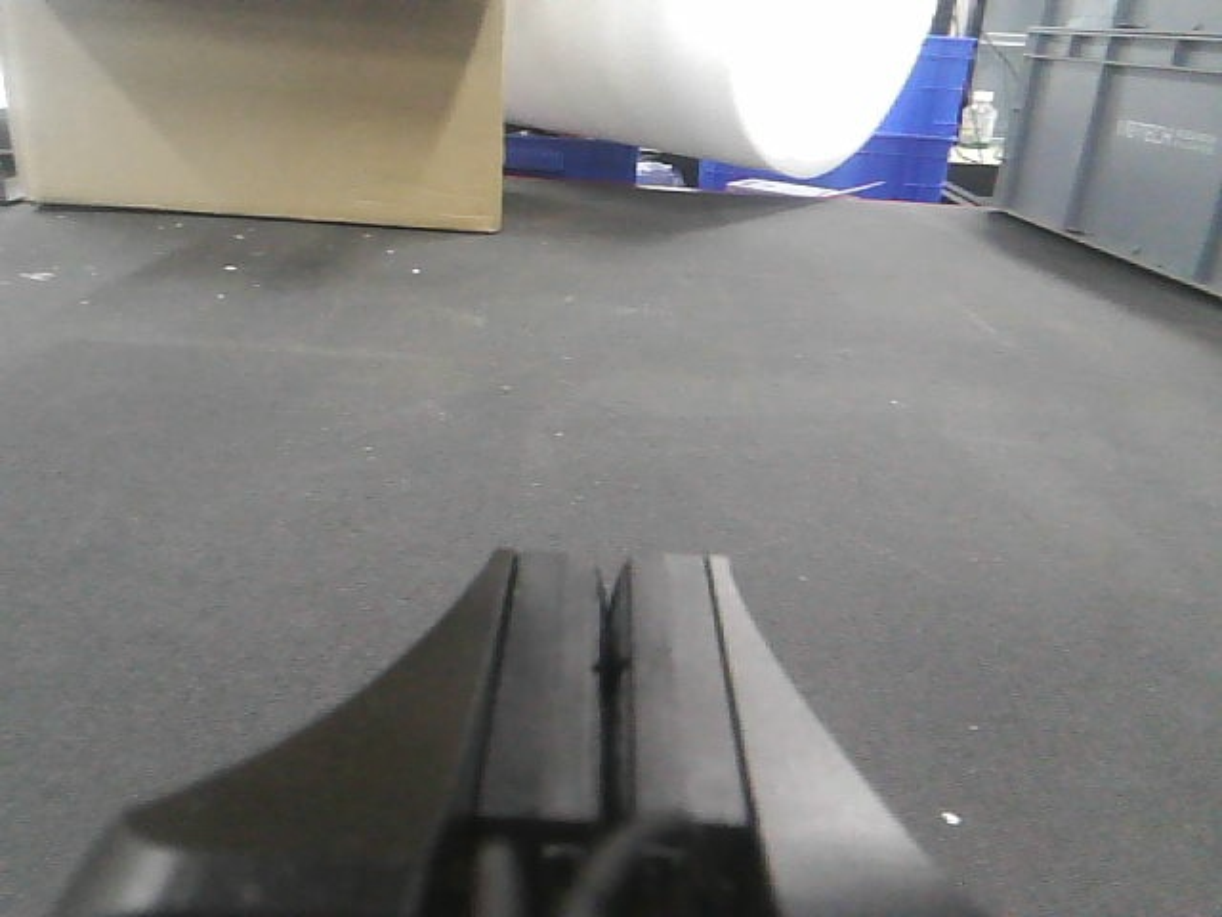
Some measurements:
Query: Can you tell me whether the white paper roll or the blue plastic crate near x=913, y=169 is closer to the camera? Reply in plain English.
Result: Comparing how far the white paper roll and the blue plastic crate near x=913, y=169 are from the camera, the nearer is the white paper roll.
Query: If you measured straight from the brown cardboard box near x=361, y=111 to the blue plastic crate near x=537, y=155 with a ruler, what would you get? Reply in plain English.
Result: The straight-line distance between the brown cardboard box near x=361, y=111 and the blue plastic crate near x=537, y=155 is 39.8 centimeters.
